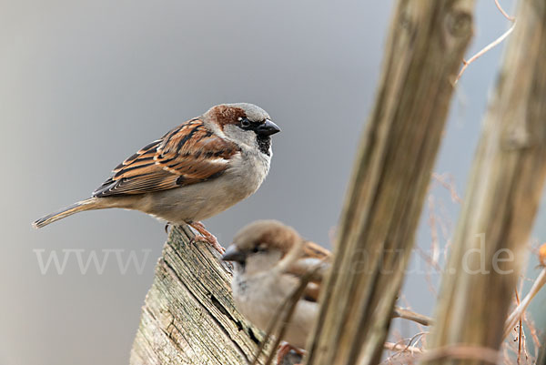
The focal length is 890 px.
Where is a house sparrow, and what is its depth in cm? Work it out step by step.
Pixel: (189, 170)
Edges: (35, 227), (278, 130)
Apparent size = √((278 − 35)² + (227 − 130)²) = 262 px
Real size ≈ 14.5 cm
Depth = focal length × real size / apparent size = 890 × 14.5 / 262 = 49.3 cm
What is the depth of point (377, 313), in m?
0.255
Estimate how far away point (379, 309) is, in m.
0.255
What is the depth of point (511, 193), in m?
0.241
